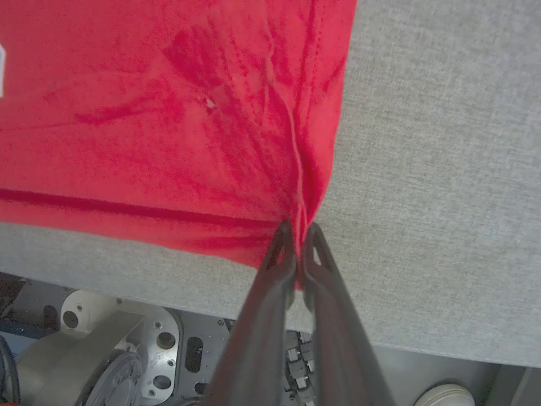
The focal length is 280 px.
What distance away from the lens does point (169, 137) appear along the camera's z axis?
0.123 meters

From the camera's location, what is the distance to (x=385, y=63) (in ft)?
0.348

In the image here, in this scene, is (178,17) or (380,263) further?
(380,263)

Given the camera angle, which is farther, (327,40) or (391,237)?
(391,237)

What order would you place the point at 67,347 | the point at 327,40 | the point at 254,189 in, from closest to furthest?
the point at 327,40 < the point at 254,189 < the point at 67,347

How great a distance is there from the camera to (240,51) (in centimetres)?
10.7

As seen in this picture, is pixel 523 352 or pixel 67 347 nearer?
pixel 523 352

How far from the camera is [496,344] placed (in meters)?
0.138

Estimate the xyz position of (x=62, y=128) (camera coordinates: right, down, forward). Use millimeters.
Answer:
(-92, -33, 127)

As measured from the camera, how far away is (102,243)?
146 mm

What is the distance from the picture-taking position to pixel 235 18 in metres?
0.104

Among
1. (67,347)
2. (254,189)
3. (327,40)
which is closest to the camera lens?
(327,40)

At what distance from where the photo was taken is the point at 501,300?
0.130m

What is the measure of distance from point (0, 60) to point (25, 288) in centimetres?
48.2

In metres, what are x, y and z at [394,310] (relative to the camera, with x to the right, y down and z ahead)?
(0.062, 0.054, 0.135)

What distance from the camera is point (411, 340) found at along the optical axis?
0.460ft

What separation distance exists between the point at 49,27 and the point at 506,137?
196 millimetres

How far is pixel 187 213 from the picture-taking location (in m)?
0.133

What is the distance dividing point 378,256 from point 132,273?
124 mm

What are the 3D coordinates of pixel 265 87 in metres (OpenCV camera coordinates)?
(-0.002, -0.045, 0.109)

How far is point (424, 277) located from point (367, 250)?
0.106ft

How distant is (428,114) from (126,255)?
0.510 ft

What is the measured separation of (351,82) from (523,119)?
74mm
